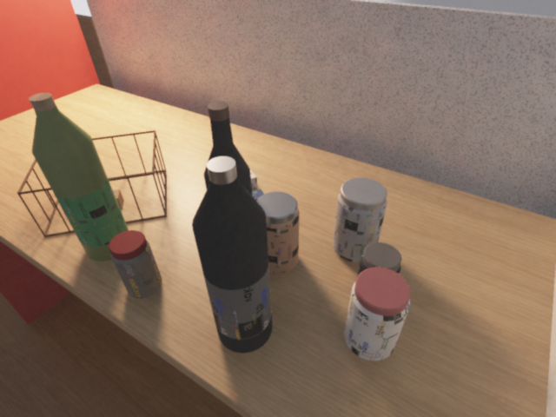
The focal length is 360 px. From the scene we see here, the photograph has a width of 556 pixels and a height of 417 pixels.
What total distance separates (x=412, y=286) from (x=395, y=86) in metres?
0.493

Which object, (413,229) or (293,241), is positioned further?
(413,229)

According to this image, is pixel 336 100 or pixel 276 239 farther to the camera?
pixel 336 100

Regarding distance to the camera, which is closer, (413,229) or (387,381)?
(387,381)

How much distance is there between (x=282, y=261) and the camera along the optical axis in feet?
2.065

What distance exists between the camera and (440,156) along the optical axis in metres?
0.898

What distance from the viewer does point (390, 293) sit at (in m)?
0.463

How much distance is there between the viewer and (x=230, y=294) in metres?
0.448

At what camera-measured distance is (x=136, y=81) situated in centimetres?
139.2

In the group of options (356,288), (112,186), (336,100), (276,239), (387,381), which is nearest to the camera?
(356,288)

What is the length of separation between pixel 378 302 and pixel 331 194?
41.2cm

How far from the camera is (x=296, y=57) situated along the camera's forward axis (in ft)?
3.157

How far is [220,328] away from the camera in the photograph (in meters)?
0.519

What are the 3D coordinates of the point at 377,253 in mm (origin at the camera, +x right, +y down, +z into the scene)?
(149, 67, 535)

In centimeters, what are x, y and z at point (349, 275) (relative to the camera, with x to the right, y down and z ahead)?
(13.1, 12.3, 65.0)

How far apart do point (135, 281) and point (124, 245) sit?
2.58 inches

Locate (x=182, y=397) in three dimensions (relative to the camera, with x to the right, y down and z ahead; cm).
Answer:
(-34.1, 67.1, 126.6)

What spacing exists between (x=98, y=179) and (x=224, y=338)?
13.31 inches

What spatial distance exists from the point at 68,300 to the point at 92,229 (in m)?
1.194

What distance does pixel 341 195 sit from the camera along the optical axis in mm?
608

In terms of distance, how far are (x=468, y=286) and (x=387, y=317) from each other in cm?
26.0

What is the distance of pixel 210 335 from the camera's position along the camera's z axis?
1.851 feet

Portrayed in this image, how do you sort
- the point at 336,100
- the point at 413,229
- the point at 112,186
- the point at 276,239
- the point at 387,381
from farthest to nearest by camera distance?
the point at 336,100, the point at 112,186, the point at 413,229, the point at 276,239, the point at 387,381
